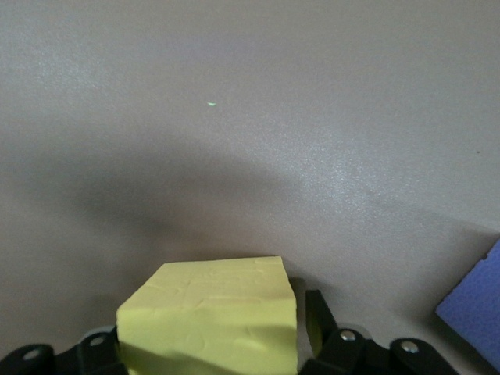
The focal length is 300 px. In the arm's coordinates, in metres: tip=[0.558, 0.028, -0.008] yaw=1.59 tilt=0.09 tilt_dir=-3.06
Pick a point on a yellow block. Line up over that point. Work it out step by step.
Yellow block: pixel (211, 320)
Spot straight below the gripper: (231, 298)
Offset right in the image ≈ -0.002 m
Offset up in the image ≈ 0.019 m, ignoring height (the point only appears below the landing spot because of the viewpoint)
Image right, in the arm's axes = (cos(yaw), sin(yaw)) = (cos(1.59), sin(1.59)) = (-0.019, 1.000)
Image up, in the arm's axes = (-sin(yaw), cos(yaw)) = (-1.000, -0.019)
Move = offset right × image right + offset up × image up = -0.002 × (-0.019, 1.000) + 0.019 × (-1.000, -0.019) = (-0.019, -0.002) m
Goal = tip + move = (0.558, 0.028) + (-0.019, -0.002) = (0.539, 0.026) m
Length of the move = √((-0.019)² + (-0.002)²) = 0.019 m
Already lined up (within 0.02 m)? 0.019 < 0.02, so yes
